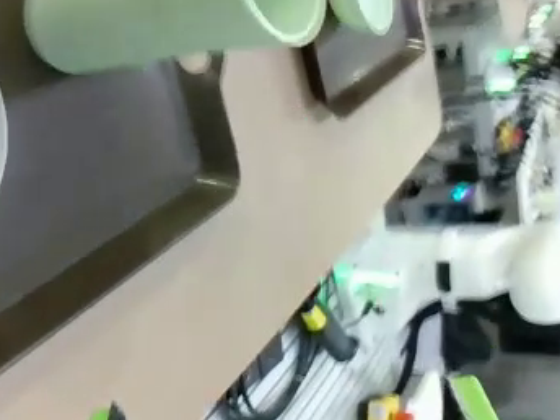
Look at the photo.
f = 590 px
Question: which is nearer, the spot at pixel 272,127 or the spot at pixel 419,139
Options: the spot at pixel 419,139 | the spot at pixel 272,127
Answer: the spot at pixel 272,127

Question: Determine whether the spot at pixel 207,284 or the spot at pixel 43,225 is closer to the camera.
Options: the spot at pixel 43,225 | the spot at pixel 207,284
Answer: the spot at pixel 43,225

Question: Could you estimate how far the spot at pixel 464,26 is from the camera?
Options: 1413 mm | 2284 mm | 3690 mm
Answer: 2284 mm

